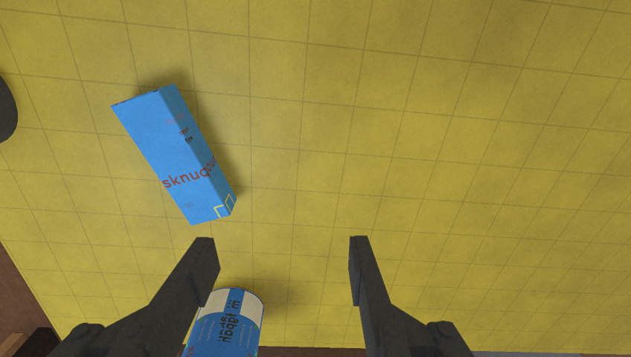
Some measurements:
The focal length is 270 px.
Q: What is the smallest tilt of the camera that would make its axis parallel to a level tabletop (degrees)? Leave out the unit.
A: 61
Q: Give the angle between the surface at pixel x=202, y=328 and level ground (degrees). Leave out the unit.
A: 90
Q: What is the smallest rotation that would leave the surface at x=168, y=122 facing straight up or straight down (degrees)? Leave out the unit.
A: 0
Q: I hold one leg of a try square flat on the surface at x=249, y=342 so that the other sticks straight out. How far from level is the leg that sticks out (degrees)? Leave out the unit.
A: 0
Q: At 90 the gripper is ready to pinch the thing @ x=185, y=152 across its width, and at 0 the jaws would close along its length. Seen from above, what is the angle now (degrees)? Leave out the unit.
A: 74
